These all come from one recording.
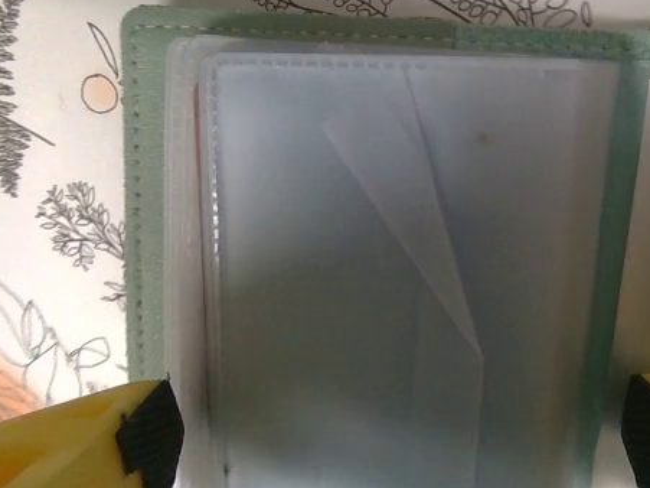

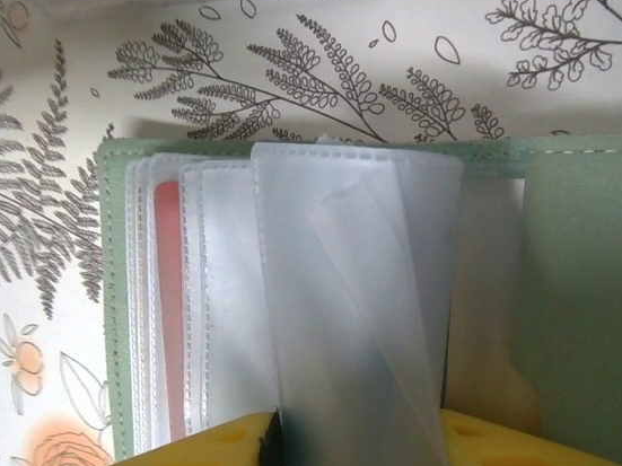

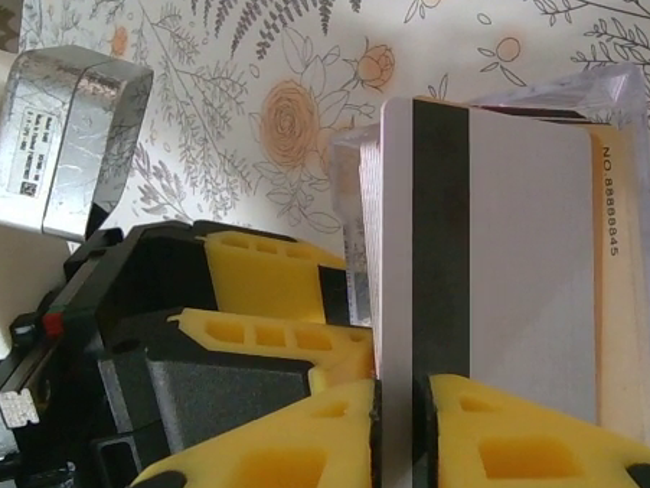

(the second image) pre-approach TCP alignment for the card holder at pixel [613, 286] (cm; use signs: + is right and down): 5, -3
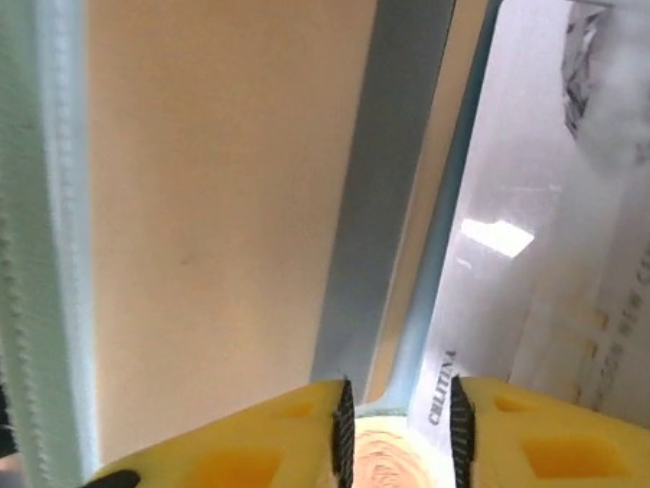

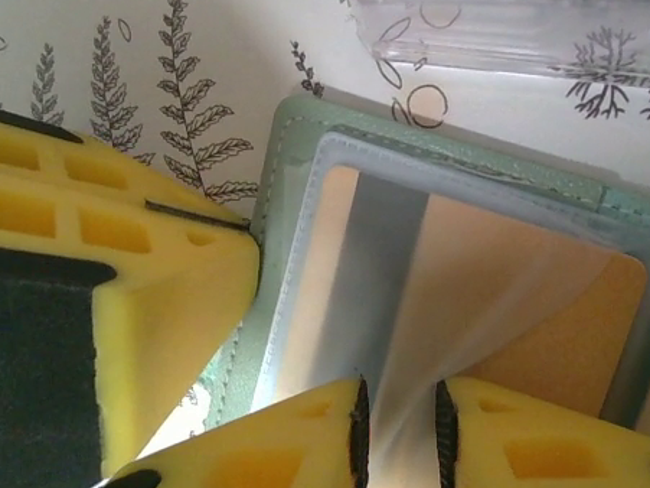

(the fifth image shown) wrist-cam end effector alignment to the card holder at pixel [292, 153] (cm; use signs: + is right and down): -2, -3
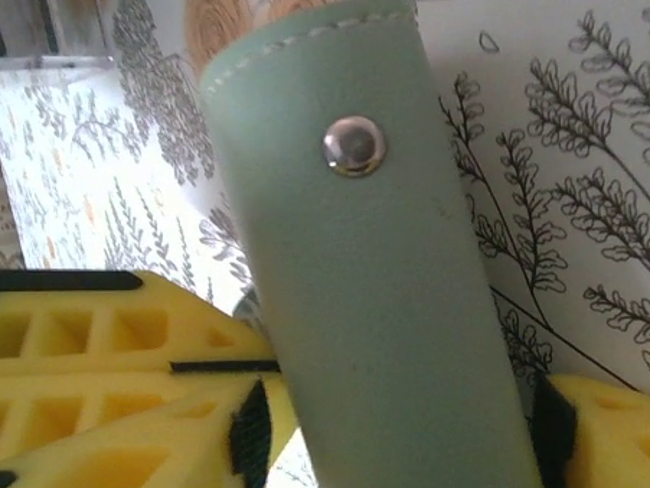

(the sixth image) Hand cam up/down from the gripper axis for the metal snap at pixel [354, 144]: up
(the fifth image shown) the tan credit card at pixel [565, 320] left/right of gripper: right
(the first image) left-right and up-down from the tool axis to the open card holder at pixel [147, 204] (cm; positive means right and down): -5, -2
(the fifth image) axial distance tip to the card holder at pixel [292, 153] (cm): 3
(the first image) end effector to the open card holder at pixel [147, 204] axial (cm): 3
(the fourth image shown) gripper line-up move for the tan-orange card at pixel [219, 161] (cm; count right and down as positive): -3, -4
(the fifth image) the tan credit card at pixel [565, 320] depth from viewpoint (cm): 9
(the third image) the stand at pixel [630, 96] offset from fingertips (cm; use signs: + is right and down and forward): 7, -3, 8
